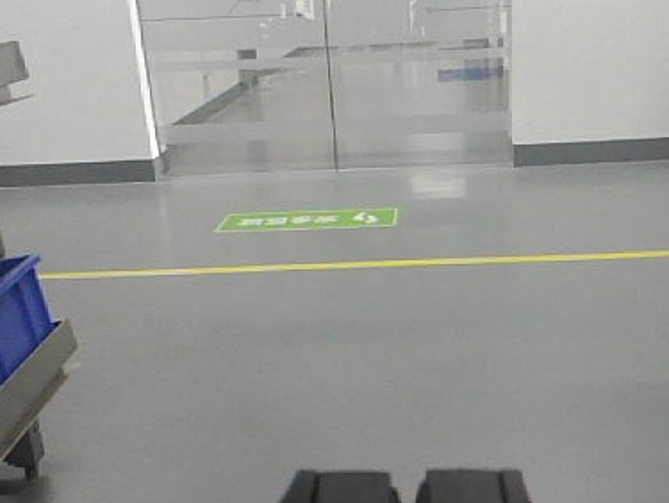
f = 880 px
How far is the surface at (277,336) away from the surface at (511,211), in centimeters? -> 140cm
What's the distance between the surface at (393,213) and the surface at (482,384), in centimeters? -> 157cm
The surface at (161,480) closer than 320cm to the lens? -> Yes
